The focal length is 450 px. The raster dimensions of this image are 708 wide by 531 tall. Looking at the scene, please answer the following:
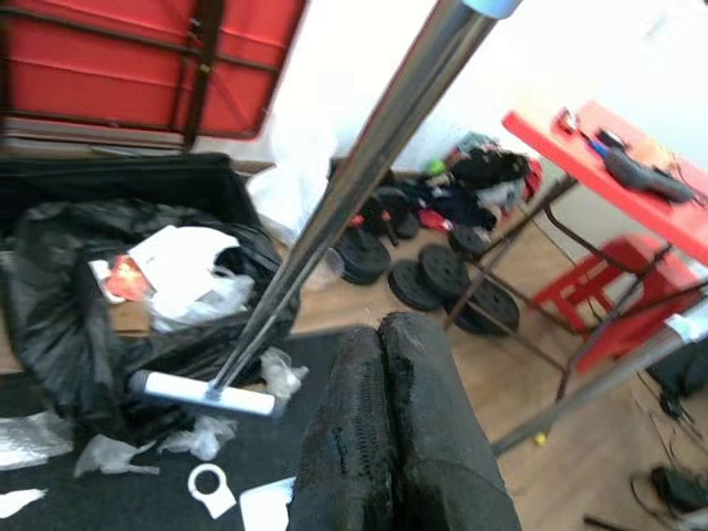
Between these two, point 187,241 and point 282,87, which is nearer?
point 187,241

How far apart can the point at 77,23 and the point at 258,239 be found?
1.649ft

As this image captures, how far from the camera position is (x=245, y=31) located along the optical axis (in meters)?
0.98

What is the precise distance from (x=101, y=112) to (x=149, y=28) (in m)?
0.20

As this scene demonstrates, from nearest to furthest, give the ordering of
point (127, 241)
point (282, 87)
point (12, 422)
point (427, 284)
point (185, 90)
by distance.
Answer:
point (12, 422) < point (127, 241) < point (185, 90) < point (282, 87) < point (427, 284)

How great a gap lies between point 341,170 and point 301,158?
1.05 m

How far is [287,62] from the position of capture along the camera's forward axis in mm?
1087

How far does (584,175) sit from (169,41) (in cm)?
84.8

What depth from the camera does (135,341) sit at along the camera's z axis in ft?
2.28

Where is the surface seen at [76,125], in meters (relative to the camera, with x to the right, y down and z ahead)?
(-0.590, -0.287, 0.919)

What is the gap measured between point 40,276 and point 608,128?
1.16 meters

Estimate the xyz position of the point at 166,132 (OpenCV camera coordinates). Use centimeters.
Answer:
(-45.1, -30.6, 103.1)

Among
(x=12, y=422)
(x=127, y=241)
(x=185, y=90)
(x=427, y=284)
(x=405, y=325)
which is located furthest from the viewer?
(x=427, y=284)

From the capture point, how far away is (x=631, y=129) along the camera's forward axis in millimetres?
1110

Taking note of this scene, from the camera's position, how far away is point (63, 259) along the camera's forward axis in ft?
2.36

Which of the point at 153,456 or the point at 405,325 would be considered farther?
the point at 153,456

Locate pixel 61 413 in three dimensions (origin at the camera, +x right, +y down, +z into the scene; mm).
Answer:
(-415, 207, 613)

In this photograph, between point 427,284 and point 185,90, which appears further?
point 427,284

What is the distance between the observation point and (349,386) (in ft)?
0.25

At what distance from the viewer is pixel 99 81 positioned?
0.89 m

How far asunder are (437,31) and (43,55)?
0.96 meters

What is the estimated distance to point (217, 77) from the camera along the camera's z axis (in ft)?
3.36

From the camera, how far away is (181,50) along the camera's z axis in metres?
0.93
